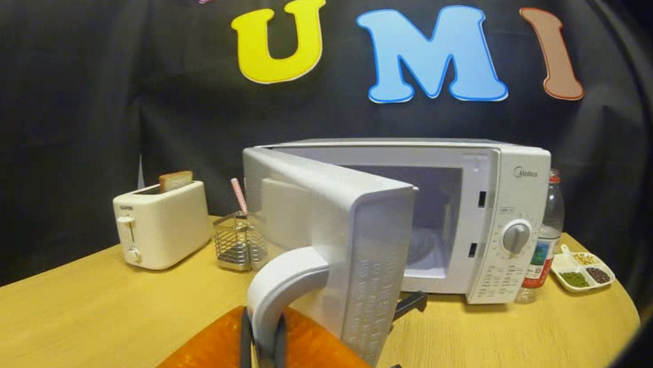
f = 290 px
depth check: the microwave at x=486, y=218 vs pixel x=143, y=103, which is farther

pixel x=143, y=103

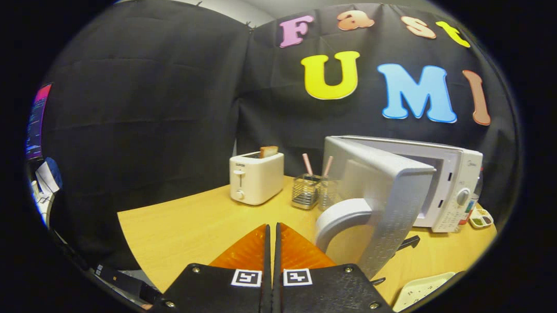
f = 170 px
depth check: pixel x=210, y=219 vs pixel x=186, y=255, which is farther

pixel x=210, y=219

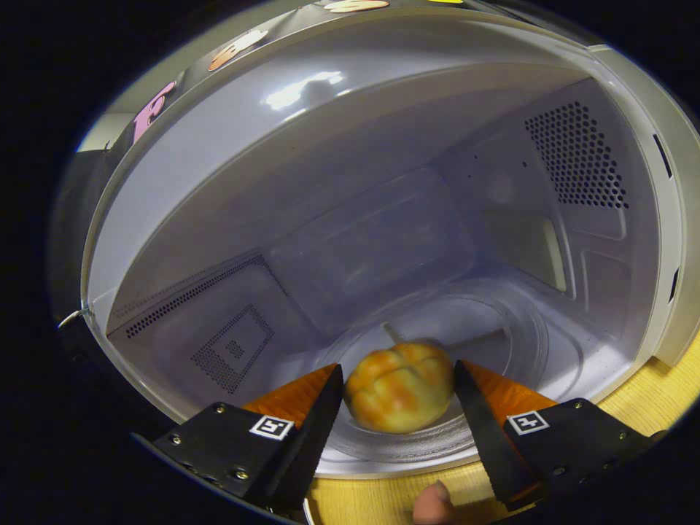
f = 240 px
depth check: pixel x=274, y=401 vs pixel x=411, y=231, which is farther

pixel x=411, y=231

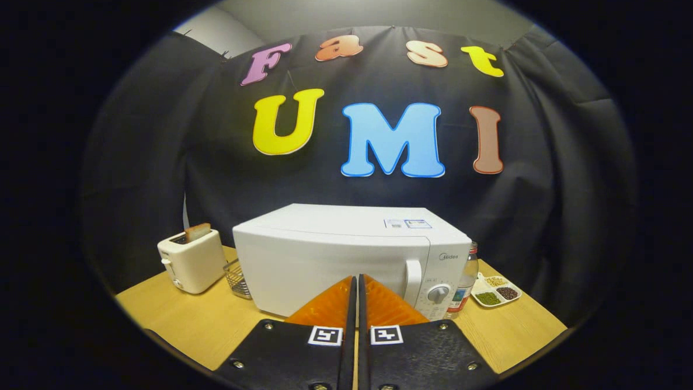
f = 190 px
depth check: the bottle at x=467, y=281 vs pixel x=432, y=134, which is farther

pixel x=432, y=134

